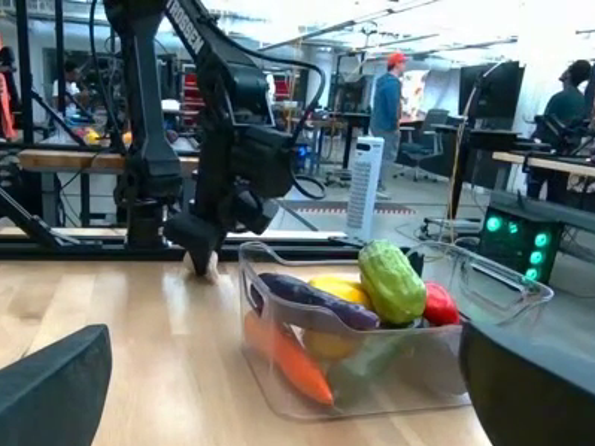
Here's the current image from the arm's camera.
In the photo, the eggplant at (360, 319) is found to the right of the gripper.
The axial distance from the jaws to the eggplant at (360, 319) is 23.7 cm.
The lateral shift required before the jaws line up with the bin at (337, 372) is 7.6 cm to the right.
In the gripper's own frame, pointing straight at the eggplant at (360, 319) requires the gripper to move down.
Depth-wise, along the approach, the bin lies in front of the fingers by 24.4 cm.
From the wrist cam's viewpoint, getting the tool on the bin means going down.
